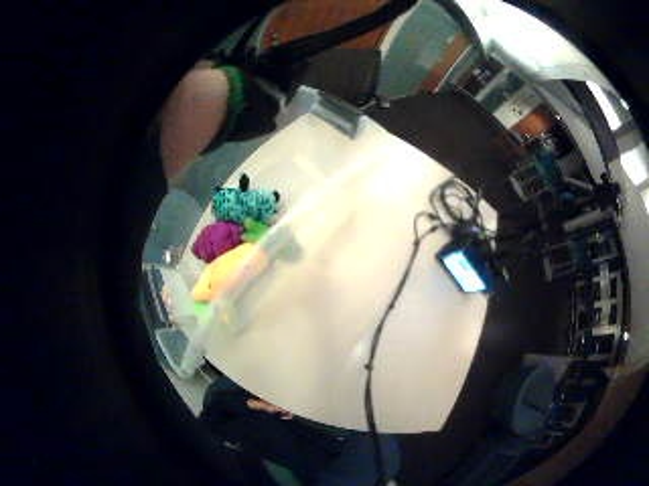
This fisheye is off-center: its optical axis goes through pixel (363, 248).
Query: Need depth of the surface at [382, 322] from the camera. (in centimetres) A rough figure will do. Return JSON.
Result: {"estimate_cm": 29}
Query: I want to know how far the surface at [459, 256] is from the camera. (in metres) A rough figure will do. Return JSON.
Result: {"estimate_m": 0.28}
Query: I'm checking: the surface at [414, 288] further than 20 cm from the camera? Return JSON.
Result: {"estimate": true}
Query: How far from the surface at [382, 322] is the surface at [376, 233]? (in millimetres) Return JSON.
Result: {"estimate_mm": 192}
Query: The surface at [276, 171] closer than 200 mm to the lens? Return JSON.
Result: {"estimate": false}
